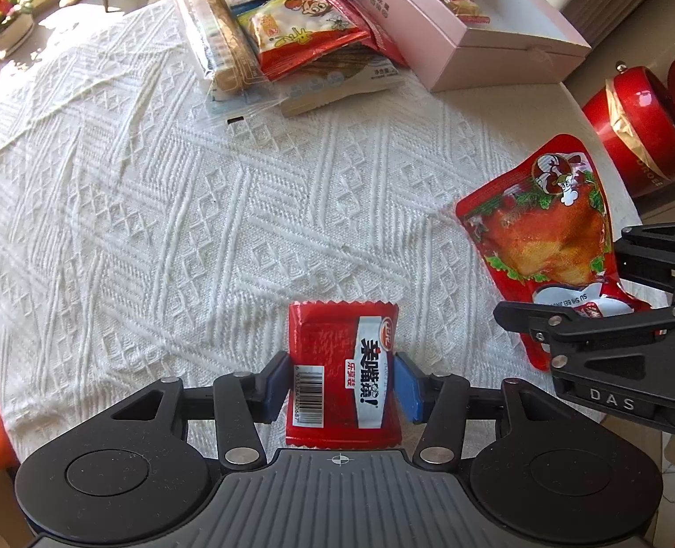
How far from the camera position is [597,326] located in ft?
0.311

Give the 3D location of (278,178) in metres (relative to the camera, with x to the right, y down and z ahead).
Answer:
(-0.034, -0.055, 0.183)

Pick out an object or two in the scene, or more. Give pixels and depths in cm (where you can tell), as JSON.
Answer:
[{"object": "red tin", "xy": [638, 120]}, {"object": "pouch", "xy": [554, 235]}, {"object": "small red snack packet", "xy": [343, 368], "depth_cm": 14.4}]

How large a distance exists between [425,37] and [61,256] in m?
0.282

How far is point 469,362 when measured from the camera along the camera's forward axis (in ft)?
0.587

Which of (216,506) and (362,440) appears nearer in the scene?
(216,506)

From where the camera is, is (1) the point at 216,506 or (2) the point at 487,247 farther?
(2) the point at 487,247

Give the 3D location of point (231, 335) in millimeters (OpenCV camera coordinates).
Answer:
(-55, 32, 162)

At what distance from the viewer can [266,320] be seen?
6.55 inches

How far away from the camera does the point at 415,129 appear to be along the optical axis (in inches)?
8.11

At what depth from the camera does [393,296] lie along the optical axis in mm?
180

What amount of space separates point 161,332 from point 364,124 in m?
0.175

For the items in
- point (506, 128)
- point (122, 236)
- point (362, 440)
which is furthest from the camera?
point (506, 128)

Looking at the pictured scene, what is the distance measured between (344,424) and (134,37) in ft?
1.090

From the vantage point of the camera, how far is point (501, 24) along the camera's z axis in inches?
10.34

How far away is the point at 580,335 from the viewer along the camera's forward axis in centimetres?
10.0

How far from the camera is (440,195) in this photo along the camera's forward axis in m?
0.198

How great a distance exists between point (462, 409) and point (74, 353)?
0.197 metres
